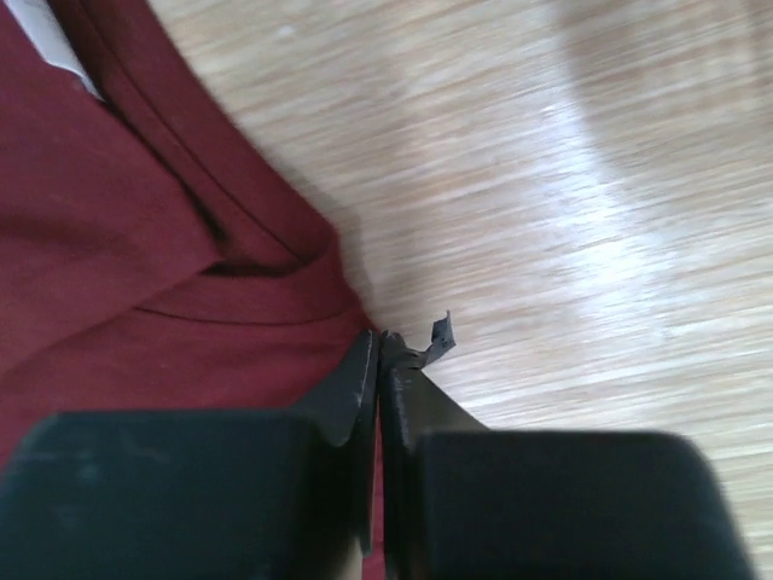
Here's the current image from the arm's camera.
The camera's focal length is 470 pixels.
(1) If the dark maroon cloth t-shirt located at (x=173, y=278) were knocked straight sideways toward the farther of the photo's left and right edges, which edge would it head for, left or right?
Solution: right
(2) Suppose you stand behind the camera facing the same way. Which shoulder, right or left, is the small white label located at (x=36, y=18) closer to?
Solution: left
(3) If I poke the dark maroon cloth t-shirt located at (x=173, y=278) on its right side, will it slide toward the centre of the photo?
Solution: no
